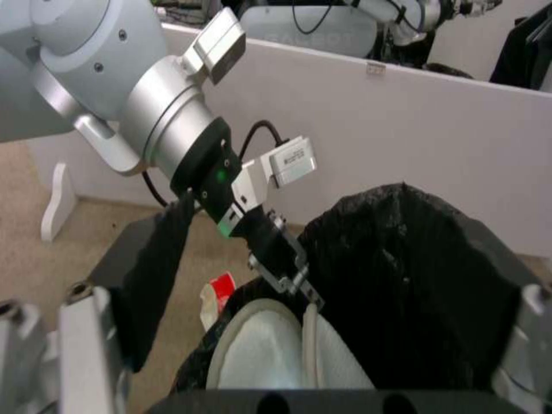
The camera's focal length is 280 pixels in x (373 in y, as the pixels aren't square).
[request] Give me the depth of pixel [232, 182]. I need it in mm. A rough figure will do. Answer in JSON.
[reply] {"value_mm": 253}
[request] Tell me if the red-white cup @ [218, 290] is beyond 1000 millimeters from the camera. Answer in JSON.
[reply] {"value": false}
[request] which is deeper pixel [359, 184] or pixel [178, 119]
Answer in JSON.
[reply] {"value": "pixel [359, 184]"}
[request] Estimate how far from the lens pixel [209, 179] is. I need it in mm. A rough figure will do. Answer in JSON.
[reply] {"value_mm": 253}
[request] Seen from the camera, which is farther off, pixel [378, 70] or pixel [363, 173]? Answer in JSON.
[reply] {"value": "pixel [363, 173]"}
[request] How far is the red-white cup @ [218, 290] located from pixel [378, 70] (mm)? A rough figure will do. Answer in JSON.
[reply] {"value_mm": 567}
